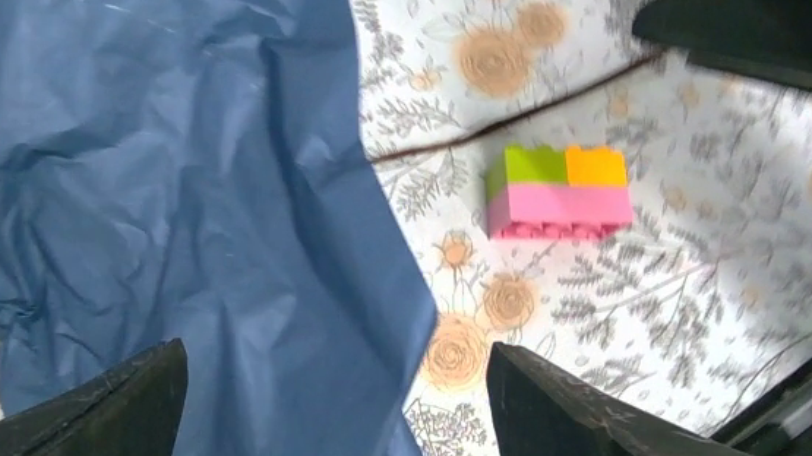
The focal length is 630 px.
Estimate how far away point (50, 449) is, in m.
0.083
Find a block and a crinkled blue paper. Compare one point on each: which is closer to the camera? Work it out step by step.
Block: pixel (593, 164), depth ~ 31.8 cm
Crinkled blue paper: pixel (50, 100), depth ~ 23.7 cm
Compare the depths: 23.7 < 31.8
Closer: crinkled blue paper
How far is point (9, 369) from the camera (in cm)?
25.3
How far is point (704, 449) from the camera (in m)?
0.083
